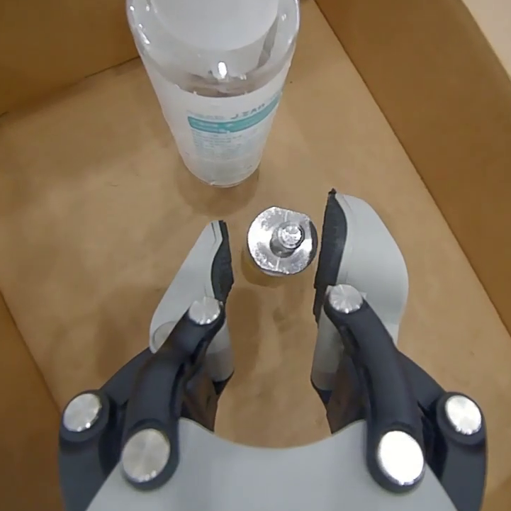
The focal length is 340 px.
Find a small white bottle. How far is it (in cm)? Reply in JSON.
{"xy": [212, 6], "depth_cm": 6.1}
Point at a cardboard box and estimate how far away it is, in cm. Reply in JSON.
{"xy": [24, 206], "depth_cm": 15.0}
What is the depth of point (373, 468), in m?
0.054
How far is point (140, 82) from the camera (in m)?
0.166
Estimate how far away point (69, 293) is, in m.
0.147
